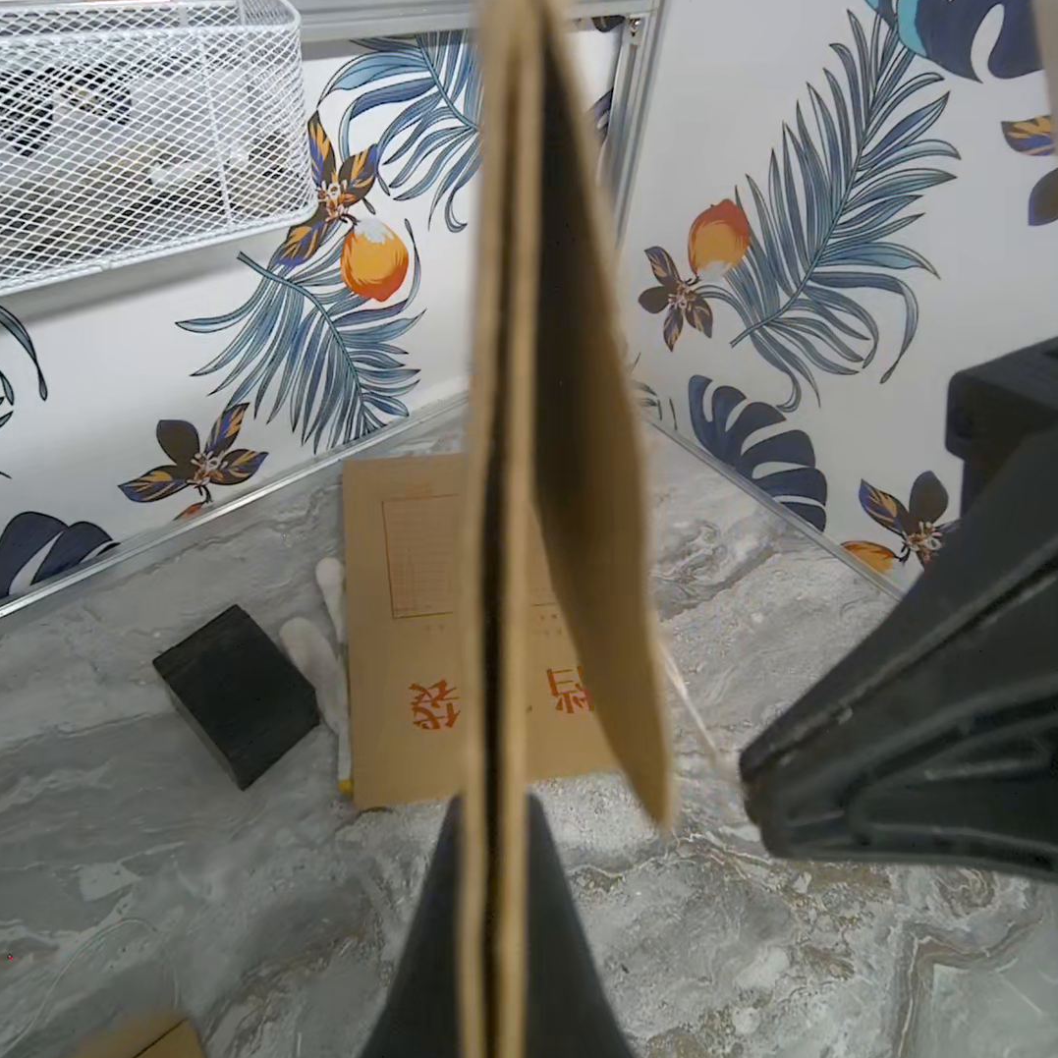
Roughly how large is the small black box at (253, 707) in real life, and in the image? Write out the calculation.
Real size ≈ 10.5 cm
Edges: (199, 630), (285, 751)
Size in pixels = √((285 − 199)² + (751 − 630)²) = 148 px
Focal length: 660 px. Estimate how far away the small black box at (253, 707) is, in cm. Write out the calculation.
Depth = focal length × real size ÷ size in pixels = 660 × 10.5 ÷ 148 = 46.8 cm
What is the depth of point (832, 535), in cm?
74.5
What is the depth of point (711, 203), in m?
0.721
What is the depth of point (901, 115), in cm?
55.5
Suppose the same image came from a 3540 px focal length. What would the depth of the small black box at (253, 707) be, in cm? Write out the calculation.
Depth = focal length × real size ÷ size in pixels = 3540 × 10.5 ÷ 148 = 251.1 cm
